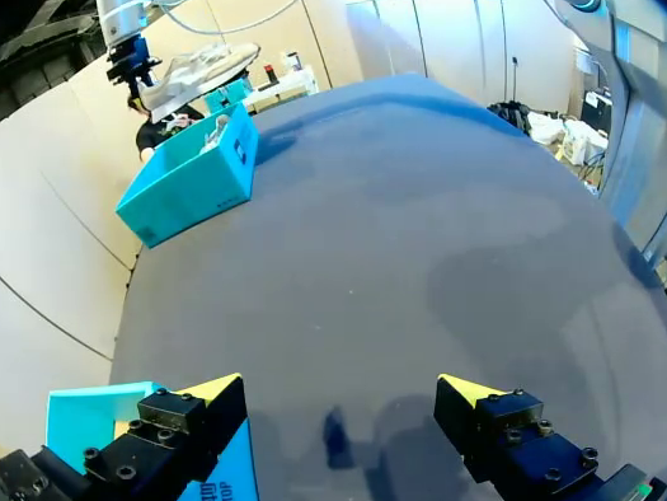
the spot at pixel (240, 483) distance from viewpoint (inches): 7.0
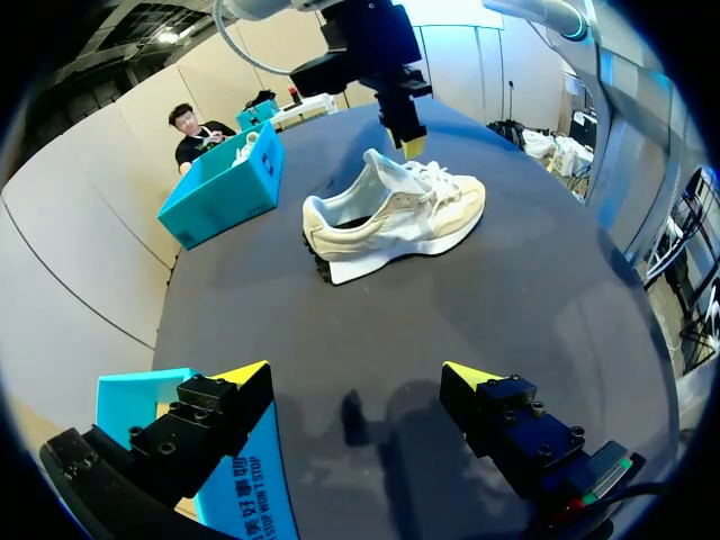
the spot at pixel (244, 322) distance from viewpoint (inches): 13.8
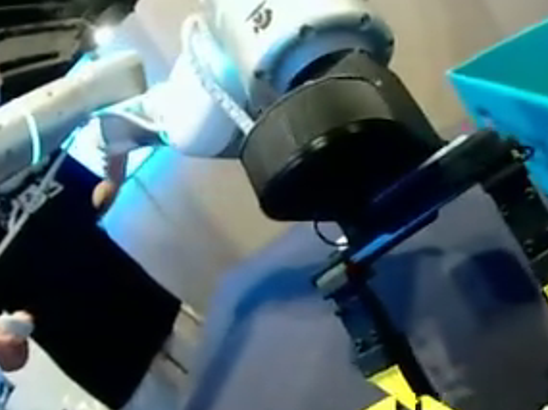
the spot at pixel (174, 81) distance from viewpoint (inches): 13.5
